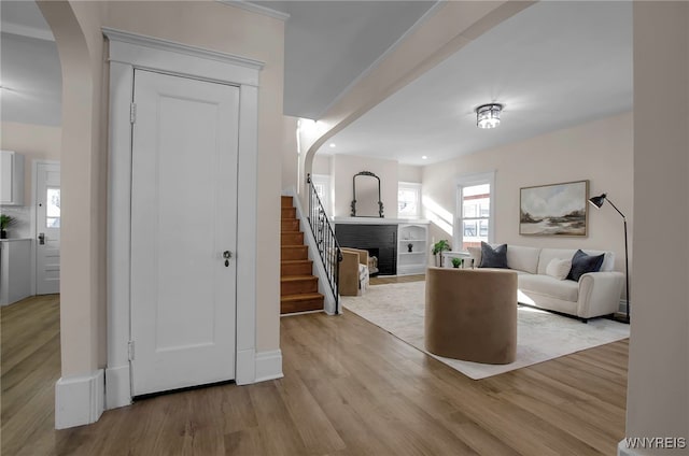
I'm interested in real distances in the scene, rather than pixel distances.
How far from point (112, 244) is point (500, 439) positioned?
8.11 feet

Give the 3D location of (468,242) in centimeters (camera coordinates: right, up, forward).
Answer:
(275, -32, 704)

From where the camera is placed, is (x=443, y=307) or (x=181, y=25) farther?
(x=443, y=307)

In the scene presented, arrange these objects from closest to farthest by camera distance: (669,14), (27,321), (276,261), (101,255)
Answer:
1. (669,14)
2. (101,255)
3. (276,261)
4. (27,321)

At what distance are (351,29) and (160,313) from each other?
2.58 meters

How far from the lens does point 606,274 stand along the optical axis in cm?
392

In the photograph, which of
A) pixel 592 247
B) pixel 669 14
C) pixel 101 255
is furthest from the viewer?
pixel 592 247

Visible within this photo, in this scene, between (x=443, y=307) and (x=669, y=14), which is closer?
(x=669, y=14)

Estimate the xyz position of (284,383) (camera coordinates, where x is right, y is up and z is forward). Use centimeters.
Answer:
(-42, -110, 226)

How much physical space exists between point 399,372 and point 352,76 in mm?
3032

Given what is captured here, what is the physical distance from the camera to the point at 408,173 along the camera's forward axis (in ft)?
27.4

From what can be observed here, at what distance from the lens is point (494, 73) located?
10.7ft

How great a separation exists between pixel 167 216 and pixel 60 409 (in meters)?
1.18

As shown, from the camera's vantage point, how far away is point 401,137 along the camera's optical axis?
5.79 m

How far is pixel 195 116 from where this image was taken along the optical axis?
212cm

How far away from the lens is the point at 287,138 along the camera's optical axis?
656 cm

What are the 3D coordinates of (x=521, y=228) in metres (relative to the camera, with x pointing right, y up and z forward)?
(3.18, -0.01, 5.73)

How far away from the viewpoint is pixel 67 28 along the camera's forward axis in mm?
1660

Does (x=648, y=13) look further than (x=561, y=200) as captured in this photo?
No

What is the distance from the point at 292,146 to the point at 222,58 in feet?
14.6

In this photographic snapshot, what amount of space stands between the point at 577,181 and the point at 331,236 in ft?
12.8

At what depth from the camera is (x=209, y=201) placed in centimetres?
216

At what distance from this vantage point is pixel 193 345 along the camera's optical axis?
2123 millimetres
